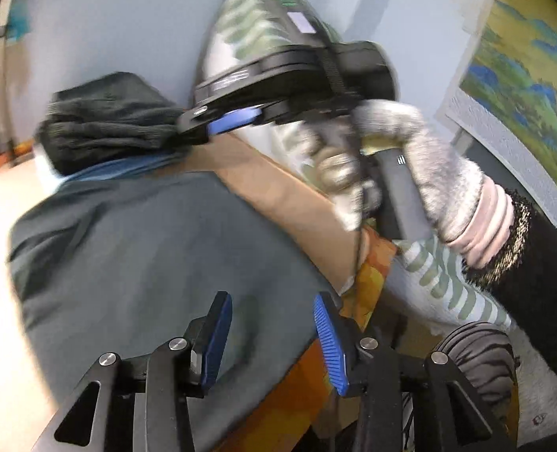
What's the camera's distance to point (x=127, y=252)? Measure in cm. 17.8
Measure the straight-line distance from point (x=84, y=155) to point (x=94, y=310). Measure in cm. 19.2
What distance separates point (x=128, y=328) from the camera? Measure in cm. 14.0
i need the depth for point (x=191, y=359)
Measure in cm. 6.7
Estimate how far from the lens point (x=412, y=61) is. Measure in cm. 76.6
distance from point (x=412, y=61) to point (x=285, y=439)? Measure in cm. 123.9
I want the one farther from the camera, point (x=94, y=310) or point (x=84, y=155). point (x=84, y=155)
Checking: how far is point (x=285, y=439) from my camera right now? Measure in cm. 13.8
